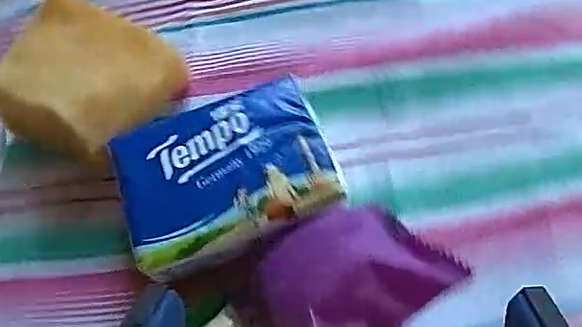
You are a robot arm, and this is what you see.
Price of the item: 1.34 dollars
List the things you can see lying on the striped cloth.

Blue Tempo pack, purple wrapper, yellowish-tan block

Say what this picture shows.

A blue Tempo pack lies between a yellowish-tan block and a shiny purple wrapper on a striped cloth.

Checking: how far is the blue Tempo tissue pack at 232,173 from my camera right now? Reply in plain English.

Roughly 19.3cm.

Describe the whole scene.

A blue Tempo pack, a yellowish-tan block and a shiny purple wrapper sit close together on a cloth with pink, green and white stripes. The dark tips of a gripper show at the bottom edge, and the picture is slightly blurry.

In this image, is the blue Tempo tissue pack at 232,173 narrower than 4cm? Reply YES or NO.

NO

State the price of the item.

The price of the item is 1.34 dollars.

